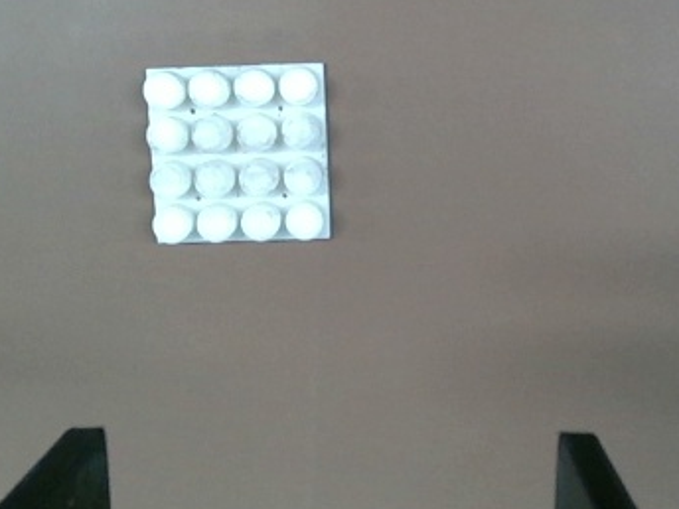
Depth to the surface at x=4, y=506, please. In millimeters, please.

140

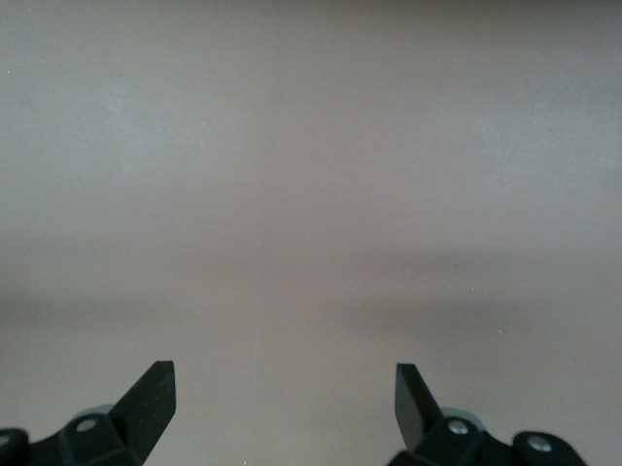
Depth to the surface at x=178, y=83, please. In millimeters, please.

477

